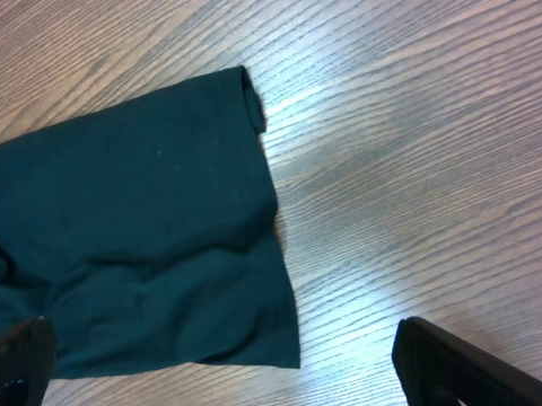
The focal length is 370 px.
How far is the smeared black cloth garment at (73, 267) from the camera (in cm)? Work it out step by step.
Actual span ≈ 29.1 cm
Endpoints: (50, 127), (92, 375)
Span in pixels = √((92 − 50)² + (375 − 127)²) = 252 px
Distance from the camera = focal length × actual span / span in pixels = 370 × 29.1 / 252 = 42.7 cm
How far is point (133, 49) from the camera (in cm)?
36.1
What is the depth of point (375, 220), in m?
0.339
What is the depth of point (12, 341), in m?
0.077
